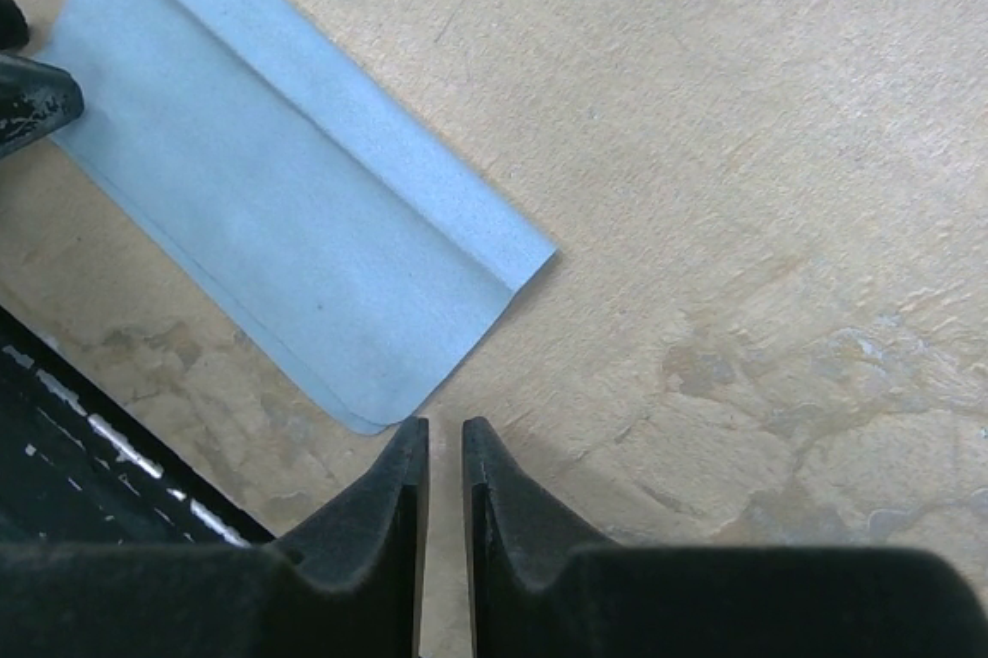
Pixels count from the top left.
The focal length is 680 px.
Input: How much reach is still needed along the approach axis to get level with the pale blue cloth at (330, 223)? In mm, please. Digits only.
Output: 49
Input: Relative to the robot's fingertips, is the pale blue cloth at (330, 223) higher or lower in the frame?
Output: higher
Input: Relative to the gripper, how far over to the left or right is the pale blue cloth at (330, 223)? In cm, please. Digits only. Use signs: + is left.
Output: 2.8
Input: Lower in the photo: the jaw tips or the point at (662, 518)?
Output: the point at (662, 518)
